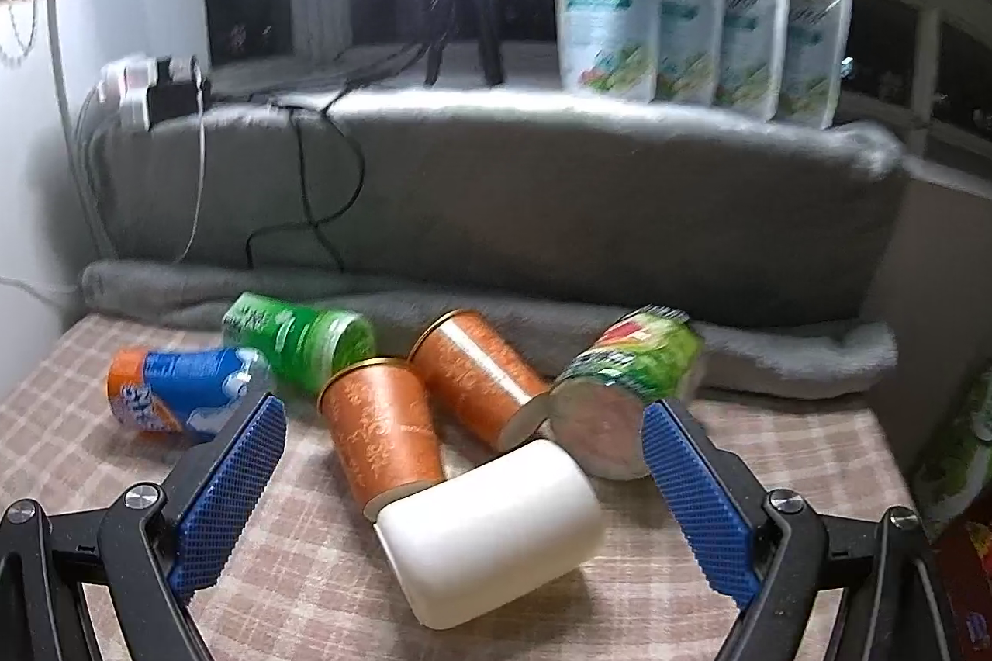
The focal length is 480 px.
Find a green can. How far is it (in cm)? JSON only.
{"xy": [298, 337], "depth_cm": 32.4}
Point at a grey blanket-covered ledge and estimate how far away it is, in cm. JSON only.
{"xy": [496, 213], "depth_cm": 35.9}
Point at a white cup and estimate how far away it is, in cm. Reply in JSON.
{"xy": [496, 535], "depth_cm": 18.3}
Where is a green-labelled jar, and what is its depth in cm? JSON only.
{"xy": [628, 399], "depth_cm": 24.0}
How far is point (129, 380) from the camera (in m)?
0.27
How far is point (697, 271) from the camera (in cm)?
34.6
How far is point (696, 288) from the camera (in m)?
0.35
